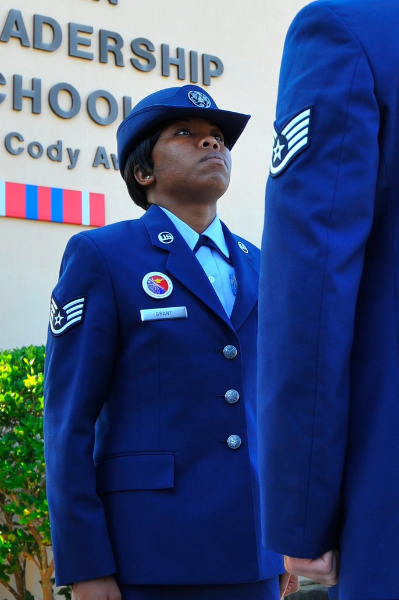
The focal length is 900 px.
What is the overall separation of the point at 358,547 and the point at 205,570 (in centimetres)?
83

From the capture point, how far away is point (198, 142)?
2519mm

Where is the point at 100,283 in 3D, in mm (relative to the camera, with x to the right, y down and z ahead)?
(-246, -41, 2237)

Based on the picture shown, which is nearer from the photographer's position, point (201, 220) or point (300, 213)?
point (300, 213)

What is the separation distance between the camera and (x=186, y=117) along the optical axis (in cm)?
252

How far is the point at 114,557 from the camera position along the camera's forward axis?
209 centimetres

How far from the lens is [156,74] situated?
6472mm

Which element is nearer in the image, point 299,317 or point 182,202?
point 299,317

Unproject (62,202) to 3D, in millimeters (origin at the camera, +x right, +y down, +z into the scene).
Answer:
(-881, -628, 5775)

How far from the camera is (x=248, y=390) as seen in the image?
2.24 m

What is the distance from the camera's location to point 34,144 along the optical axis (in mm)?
5718

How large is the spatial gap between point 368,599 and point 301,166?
0.63 m

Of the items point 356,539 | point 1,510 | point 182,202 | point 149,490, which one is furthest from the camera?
point 1,510

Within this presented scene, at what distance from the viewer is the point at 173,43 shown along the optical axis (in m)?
6.60

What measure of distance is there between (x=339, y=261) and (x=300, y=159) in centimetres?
18

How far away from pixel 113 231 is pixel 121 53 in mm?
4223

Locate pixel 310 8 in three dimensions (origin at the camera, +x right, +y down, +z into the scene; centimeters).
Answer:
(18, -48, 146)

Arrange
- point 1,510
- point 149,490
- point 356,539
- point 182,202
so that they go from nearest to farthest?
point 356,539 < point 149,490 < point 182,202 < point 1,510

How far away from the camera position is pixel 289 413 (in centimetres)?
129

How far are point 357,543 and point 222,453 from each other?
2.89ft

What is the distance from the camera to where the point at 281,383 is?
51.2 inches

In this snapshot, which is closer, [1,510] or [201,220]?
[201,220]

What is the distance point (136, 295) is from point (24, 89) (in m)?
3.88
